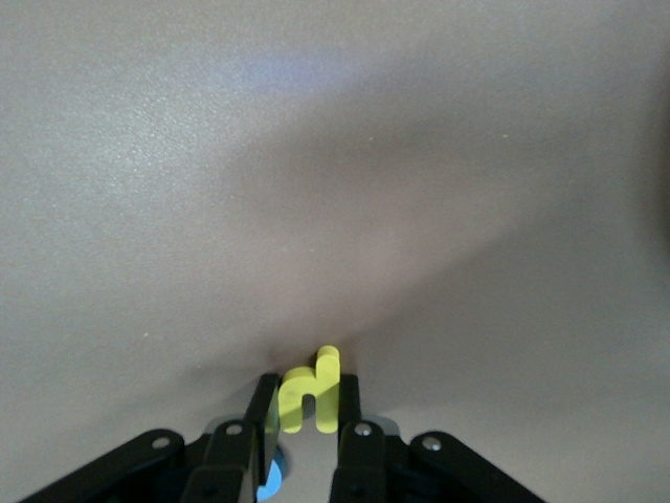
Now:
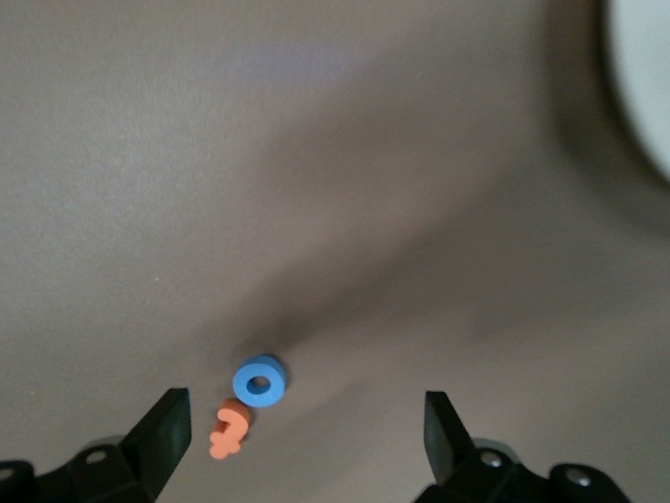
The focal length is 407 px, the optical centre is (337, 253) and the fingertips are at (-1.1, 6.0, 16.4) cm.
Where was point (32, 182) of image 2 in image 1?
[21, 191]
